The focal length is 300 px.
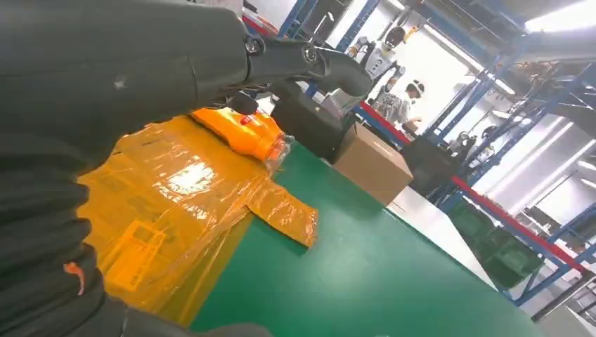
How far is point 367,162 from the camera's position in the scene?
0.918 metres

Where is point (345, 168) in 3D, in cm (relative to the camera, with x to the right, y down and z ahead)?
(13.3, -0.4, 93.4)

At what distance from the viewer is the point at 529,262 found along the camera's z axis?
2445 millimetres

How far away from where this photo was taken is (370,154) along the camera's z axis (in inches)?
35.89

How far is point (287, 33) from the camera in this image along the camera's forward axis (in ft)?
8.637

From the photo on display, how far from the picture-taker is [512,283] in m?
2.482

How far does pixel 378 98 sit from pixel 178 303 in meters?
3.463

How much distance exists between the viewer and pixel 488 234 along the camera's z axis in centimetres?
248.3

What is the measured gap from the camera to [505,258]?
2459 millimetres

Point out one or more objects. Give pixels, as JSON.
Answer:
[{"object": "yellow sheet", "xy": [162, 203]}]

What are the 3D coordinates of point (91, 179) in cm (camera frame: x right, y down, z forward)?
(-23.1, 1.0, 32.7)

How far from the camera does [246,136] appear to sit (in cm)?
58.5
